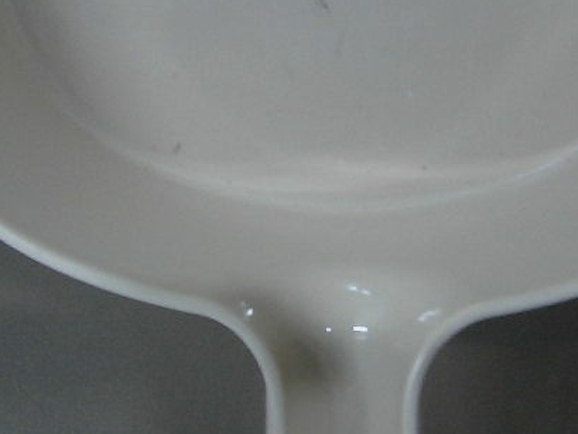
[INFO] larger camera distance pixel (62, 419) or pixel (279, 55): pixel (62, 419)
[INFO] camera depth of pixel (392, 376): 16 cm
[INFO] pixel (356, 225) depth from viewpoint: 18 cm
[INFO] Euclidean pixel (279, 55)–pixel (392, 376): 9 cm
